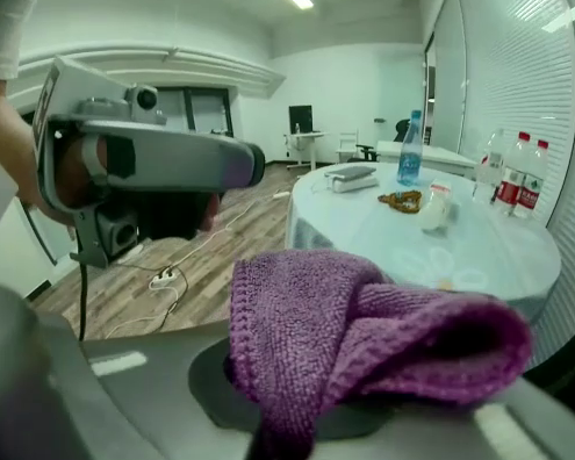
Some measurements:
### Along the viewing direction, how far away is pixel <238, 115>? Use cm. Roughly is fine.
315 cm

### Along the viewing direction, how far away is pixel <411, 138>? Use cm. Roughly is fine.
41 cm

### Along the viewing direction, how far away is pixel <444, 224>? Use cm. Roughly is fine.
27 cm

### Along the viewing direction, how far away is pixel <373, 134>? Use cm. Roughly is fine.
289 cm

